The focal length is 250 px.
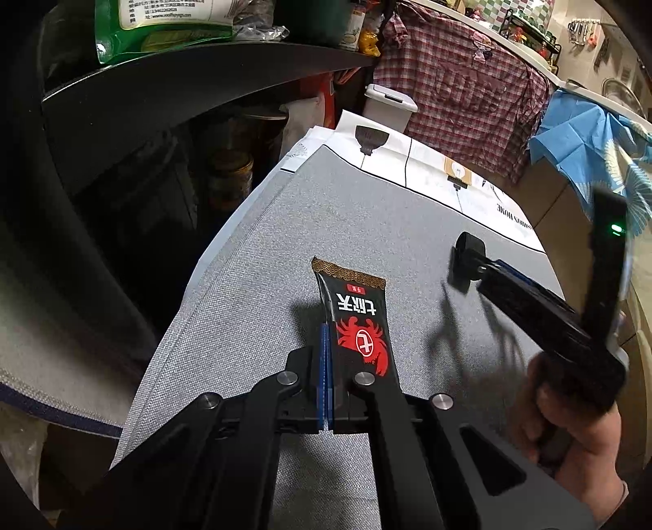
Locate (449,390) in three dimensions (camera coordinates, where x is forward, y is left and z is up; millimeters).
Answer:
(158, -94, -95)

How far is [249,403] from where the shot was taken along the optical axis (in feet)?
0.215

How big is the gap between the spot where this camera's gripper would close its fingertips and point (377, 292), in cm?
5.1

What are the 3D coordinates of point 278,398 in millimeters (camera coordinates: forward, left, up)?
(70, 15, -41)

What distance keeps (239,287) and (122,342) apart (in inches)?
3.41

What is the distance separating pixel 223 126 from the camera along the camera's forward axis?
1.208 feet

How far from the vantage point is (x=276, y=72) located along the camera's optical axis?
0.520 feet

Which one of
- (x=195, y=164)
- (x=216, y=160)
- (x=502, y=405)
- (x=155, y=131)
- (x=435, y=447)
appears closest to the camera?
(x=435, y=447)

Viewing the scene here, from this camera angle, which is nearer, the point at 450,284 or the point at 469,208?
the point at 450,284

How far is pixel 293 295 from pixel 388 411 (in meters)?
0.122

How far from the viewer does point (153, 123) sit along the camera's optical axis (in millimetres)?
76

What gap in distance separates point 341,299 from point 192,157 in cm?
31.1

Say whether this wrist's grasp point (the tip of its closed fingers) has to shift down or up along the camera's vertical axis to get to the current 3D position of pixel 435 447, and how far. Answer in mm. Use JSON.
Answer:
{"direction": "down", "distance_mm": 17}

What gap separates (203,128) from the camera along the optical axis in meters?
0.322

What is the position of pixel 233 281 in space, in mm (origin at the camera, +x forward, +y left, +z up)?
(160, 62, -11)

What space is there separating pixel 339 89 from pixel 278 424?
1.074 meters

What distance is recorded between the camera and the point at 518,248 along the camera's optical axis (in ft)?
1.022

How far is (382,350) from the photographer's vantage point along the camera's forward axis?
13.3 centimetres

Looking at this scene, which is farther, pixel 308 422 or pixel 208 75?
pixel 208 75

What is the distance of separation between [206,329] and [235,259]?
5.4cm

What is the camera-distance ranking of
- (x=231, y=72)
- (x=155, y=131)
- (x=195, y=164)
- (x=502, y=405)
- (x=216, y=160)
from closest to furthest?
(x=155, y=131), (x=231, y=72), (x=502, y=405), (x=195, y=164), (x=216, y=160)

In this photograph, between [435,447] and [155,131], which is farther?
[155,131]

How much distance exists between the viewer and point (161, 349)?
0.385 ft

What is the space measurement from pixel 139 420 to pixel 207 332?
0.235ft

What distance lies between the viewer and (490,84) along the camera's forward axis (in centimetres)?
67.0

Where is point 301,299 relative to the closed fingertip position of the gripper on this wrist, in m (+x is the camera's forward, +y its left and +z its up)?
(0.044, 0.017, 0.011)

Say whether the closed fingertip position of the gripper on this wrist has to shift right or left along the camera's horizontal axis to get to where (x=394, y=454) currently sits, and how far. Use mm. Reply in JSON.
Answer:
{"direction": "right", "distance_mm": 17}
